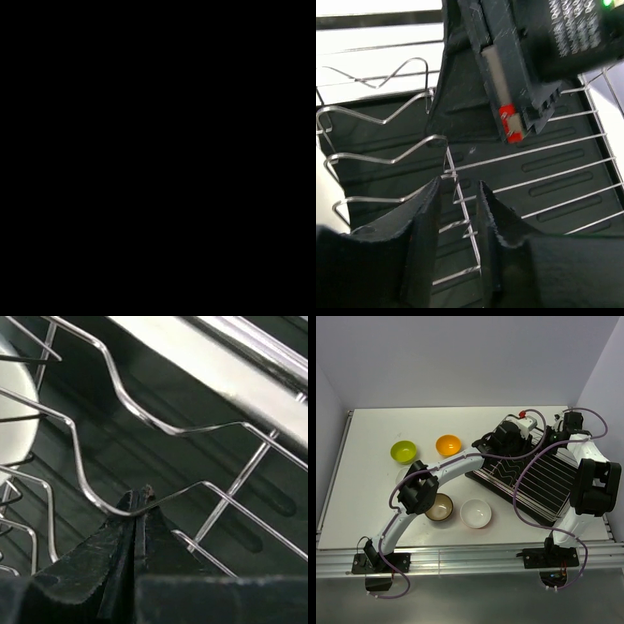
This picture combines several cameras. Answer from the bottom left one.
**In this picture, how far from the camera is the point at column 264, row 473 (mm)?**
Approximately 194 millimeters.

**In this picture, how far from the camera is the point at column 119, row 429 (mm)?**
Approximately 232 millimeters.

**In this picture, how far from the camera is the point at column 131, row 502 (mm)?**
Approximately 131 millimeters.

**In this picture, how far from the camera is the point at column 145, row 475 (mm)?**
Approximately 233 millimeters.

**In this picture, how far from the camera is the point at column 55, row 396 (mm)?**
Approximately 249 millimeters.

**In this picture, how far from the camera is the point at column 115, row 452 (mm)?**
Approximately 240 millimeters.

